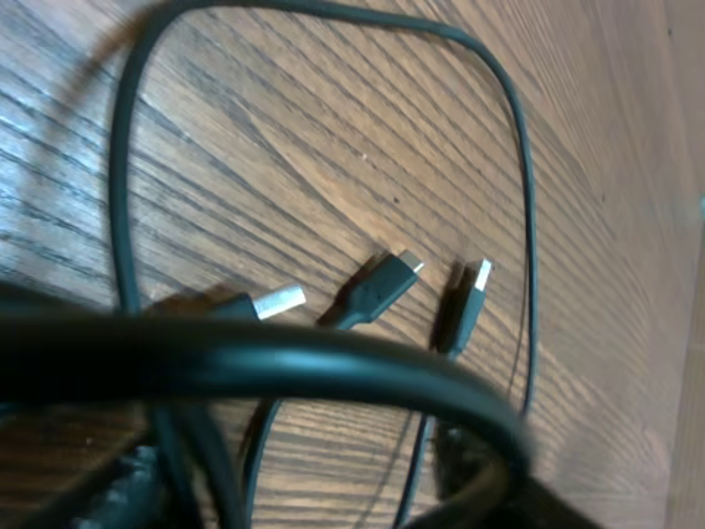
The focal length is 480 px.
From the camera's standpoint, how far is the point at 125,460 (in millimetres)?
67

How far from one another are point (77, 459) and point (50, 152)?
0.060 m

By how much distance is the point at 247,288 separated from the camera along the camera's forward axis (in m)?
0.121

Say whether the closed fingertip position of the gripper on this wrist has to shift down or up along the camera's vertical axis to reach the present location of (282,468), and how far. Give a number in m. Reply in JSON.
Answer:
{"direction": "down", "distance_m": 0.024}

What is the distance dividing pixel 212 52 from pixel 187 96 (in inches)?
0.52

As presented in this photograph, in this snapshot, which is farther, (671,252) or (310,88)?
(671,252)

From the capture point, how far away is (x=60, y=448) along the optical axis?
88 millimetres

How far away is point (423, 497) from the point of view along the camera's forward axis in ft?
0.627

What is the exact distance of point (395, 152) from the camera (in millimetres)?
165

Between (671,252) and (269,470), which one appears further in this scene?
(671,252)

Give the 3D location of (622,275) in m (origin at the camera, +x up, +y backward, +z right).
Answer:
(-0.009, -0.412, 0.225)

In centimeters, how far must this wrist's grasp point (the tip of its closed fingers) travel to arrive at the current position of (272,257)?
5.0

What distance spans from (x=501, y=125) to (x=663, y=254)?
42.9cm

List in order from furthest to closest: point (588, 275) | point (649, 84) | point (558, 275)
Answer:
point (649, 84) → point (588, 275) → point (558, 275)

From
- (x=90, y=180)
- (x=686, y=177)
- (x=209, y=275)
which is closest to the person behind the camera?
(x=90, y=180)

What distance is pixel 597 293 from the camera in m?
0.358

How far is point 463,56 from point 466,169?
0.148ft

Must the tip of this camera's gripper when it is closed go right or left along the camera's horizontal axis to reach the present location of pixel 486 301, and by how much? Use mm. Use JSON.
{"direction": "right", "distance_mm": 68}

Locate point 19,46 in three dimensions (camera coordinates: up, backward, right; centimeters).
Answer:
(3.9, -8.0, -5.9)

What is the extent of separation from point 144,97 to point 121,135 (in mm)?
10

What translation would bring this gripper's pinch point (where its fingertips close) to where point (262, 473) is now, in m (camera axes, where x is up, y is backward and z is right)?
(-0.023, -0.033, -0.018)

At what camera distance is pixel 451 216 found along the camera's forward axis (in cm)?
19.6

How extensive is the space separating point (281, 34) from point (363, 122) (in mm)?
38

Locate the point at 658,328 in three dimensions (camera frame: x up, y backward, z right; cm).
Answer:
(-7.3, -56.2, 34.8)

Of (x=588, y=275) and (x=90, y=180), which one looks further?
(x=588, y=275)

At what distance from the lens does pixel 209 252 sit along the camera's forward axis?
0.366 feet

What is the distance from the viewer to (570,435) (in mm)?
333
